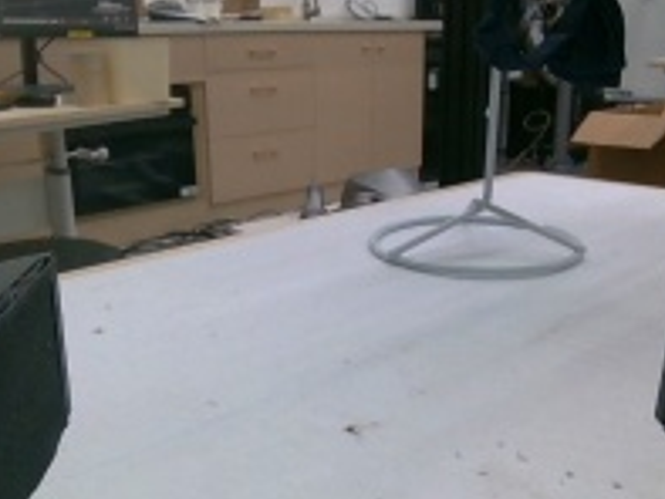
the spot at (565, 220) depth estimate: 56cm.
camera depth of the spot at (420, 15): 375cm.
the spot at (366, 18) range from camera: 362cm.
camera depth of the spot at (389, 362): 31cm.
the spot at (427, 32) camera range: 361cm.
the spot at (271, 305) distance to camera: 39cm.
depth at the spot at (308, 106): 329cm.
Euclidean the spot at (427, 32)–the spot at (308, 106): 78cm.
